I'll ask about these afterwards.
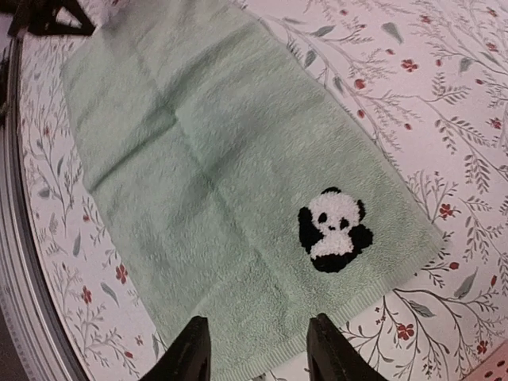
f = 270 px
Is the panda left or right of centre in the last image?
right
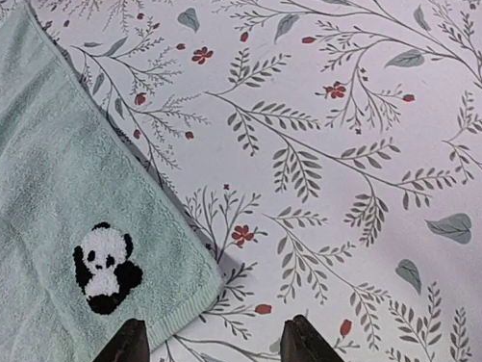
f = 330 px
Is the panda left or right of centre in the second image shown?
left
